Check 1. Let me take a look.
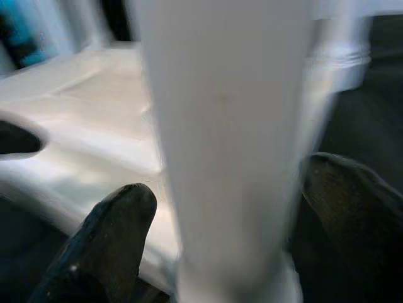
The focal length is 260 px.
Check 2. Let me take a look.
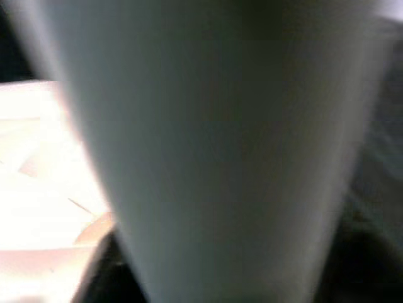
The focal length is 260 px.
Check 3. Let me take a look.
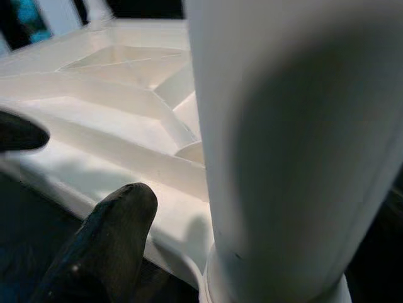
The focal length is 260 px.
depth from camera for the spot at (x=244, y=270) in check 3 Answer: Around 2.4 inches.
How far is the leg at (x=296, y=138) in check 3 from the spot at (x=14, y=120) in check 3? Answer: Around 5.3 inches.
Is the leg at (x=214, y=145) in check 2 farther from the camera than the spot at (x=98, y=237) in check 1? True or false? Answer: False.
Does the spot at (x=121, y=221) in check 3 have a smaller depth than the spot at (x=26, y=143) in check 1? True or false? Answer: True.
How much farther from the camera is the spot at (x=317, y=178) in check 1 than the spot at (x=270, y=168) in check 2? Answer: 1.5 inches.
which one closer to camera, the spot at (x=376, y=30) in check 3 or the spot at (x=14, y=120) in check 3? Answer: The spot at (x=376, y=30) in check 3.
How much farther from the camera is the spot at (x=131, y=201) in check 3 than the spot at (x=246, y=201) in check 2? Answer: 1.2 inches.
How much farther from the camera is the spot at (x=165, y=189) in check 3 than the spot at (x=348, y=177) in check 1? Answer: 3.5 inches.
